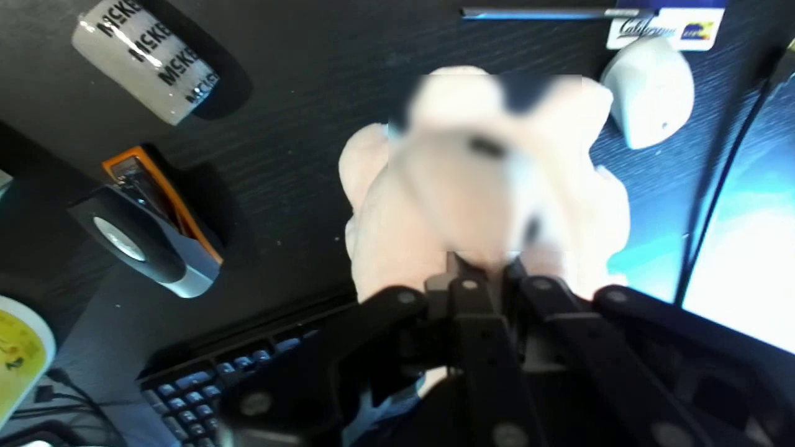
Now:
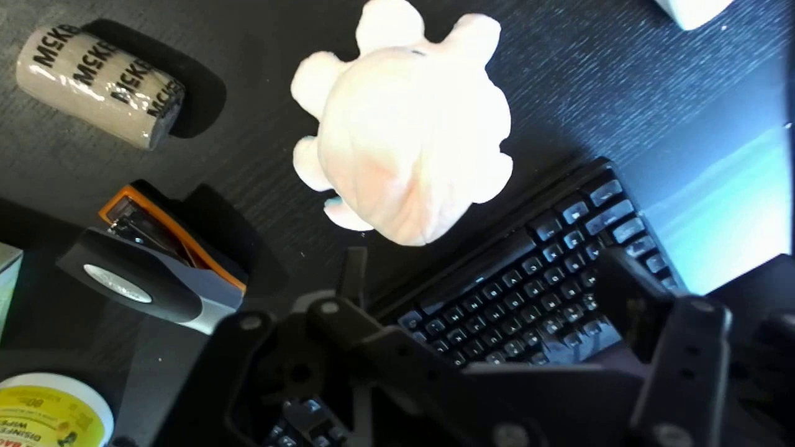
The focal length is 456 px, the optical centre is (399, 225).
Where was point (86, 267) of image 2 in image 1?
[95, 219]
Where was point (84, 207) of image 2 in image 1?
[88, 153]
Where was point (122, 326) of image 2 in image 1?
[89, 267]
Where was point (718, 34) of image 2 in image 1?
[653, 156]
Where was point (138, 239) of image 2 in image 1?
[141, 201]
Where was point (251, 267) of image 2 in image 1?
[229, 244]
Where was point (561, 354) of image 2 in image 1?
hidden
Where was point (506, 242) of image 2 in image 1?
hidden
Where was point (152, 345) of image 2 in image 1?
[113, 290]
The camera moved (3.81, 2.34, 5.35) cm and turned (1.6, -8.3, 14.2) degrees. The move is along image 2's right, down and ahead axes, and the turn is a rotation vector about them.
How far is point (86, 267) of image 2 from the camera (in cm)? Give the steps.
Match in image 1: (95, 219)
Lens distortion: small
Without the rotation = (95, 219) rotated by (-1.6, 8.3, -14.2) degrees = (190, 293)
Disparity in x = 190 - 86 = 104 px
Pixels from centre = 190 - 399 = -209 px
Depth = (focal length · move right - pixels from centre · move ahead) / disparity = (456 · 3.81 - (-209) · 5.35) / 104 = (1737.36 - (-1118.15)) / 104 = 2855.51 / 104 = 27.5 cm
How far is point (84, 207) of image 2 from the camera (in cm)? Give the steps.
Match in image 1: (88, 153)
Lens distortion: small
Without the rotation = (88, 153) rotated by (-1.6, 8.3, -14.2) degrees = (171, 235)
Disparity in x = 171 - 84 = 87 px
Pixels from centre = 171 - 399 = -228 px
Depth = (focal length · move right - pixels from centre · move ahead) / disparity = (456 · 3.81 - (-228) · 5.35) / 87 = (1737.36 - (-1219.8)) / 87 = 2957.16 / 87 = 34.0 cm
